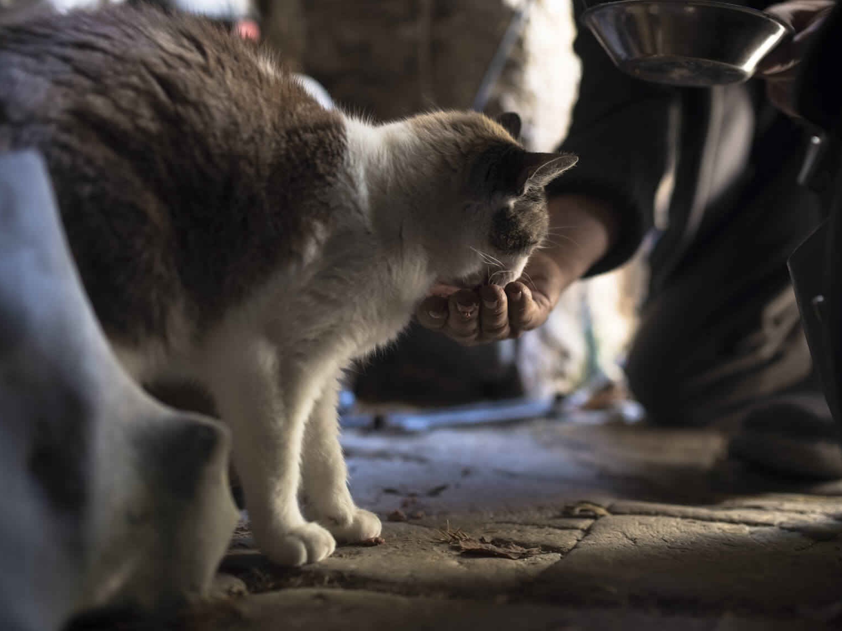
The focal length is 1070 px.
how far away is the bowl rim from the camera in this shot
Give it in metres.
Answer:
0.768
